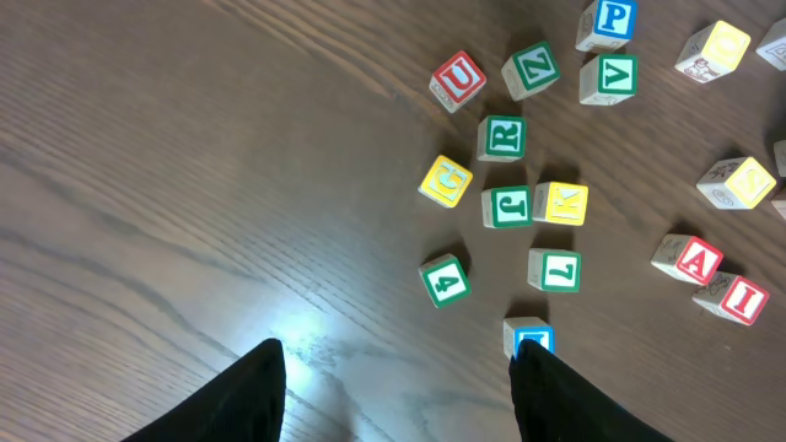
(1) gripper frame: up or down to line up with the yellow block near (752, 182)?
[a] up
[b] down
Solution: [b]
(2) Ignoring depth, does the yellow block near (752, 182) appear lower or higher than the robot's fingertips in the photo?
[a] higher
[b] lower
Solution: [a]
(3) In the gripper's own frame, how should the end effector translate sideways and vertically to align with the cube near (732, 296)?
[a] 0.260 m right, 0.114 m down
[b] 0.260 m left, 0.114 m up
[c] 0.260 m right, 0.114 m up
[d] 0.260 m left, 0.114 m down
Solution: [a]
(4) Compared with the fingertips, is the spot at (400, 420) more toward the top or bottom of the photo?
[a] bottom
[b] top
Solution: [a]
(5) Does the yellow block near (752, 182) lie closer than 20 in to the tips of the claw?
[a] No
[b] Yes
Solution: [b]
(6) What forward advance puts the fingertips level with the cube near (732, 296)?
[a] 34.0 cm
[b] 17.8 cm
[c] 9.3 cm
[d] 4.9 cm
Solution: [b]
